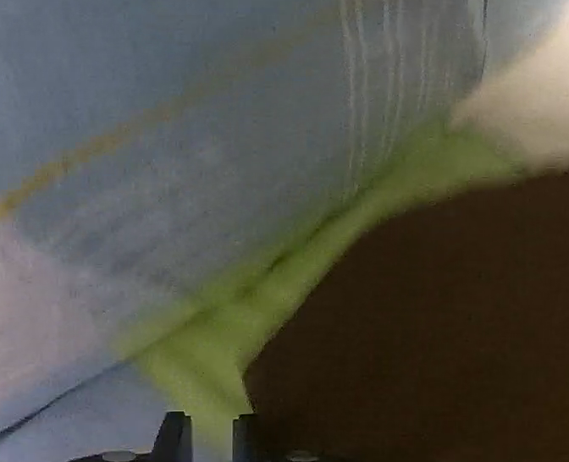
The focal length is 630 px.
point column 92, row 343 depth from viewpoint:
0.159 m.
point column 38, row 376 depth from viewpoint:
0.153 m.
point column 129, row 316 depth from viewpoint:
0.164 m.
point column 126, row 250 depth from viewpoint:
0.147 m.
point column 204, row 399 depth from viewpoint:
0.193 m.
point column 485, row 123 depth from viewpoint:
0.261 m.
